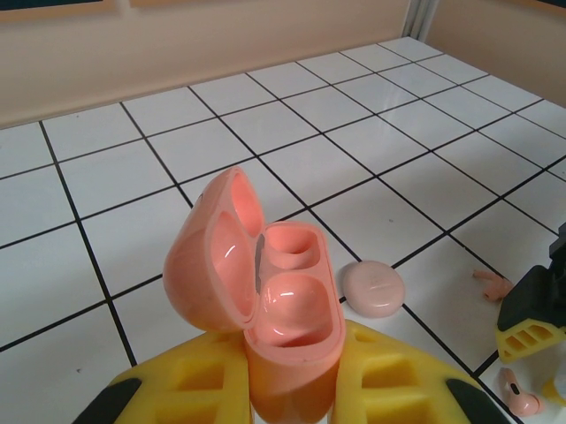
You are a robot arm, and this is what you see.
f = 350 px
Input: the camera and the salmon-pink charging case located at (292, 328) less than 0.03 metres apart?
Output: Nope
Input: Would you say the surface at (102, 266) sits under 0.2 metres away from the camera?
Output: Nope
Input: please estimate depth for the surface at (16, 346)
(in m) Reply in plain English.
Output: Relative to the camera, the surface at (16, 346) sits at a depth of 0.247 metres.
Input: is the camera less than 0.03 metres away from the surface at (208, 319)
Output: Nope
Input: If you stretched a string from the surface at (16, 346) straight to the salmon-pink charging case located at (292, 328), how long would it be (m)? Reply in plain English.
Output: The surface at (16, 346) and the salmon-pink charging case located at (292, 328) are 0.266 metres apart.
